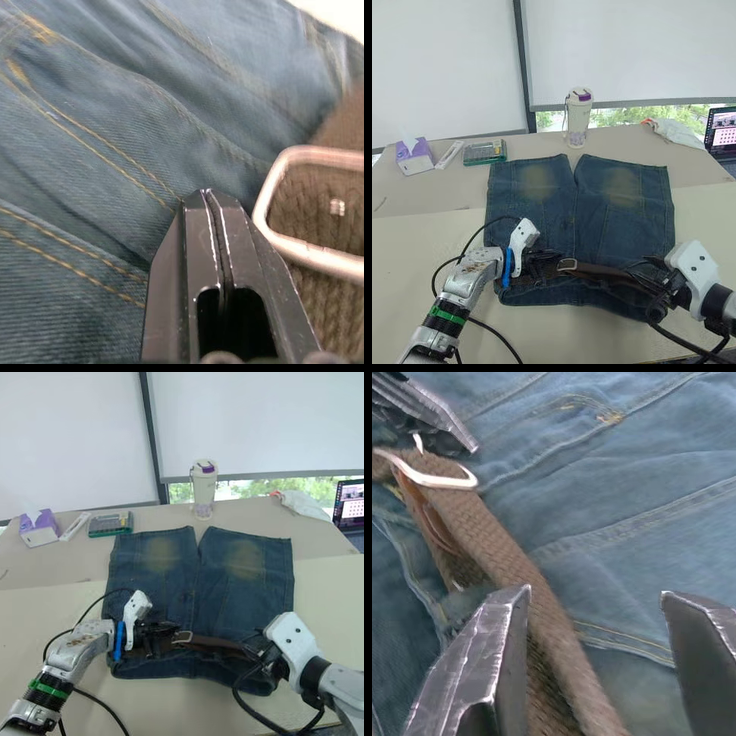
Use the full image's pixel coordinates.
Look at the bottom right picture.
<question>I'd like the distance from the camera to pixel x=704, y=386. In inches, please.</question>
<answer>11.8in</answer>
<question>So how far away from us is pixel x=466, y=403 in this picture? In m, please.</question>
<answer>0.269m</answer>
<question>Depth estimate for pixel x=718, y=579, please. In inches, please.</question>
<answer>8.2in</answer>
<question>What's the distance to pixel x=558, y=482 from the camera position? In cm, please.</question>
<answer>23.2cm</answer>
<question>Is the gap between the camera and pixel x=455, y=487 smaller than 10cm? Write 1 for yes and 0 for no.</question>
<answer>0</answer>
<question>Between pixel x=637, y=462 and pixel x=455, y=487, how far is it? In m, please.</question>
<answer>0.124m</answer>
